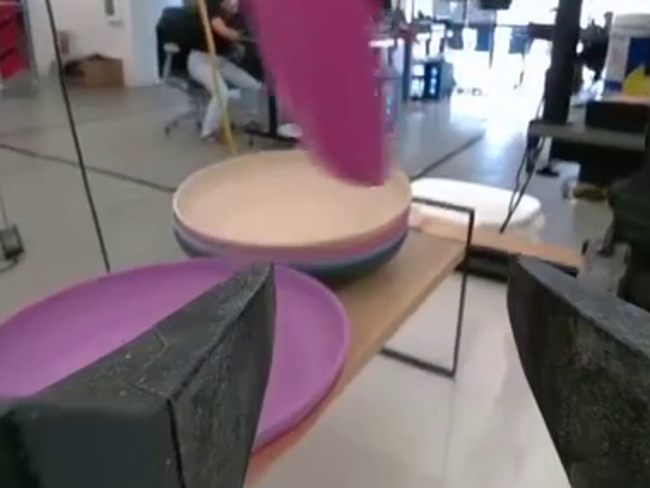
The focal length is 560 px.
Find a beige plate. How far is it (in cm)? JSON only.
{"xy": [289, 199], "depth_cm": 50.7}
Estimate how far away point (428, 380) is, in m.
0.558
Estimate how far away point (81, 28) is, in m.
5.993
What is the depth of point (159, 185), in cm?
347.2
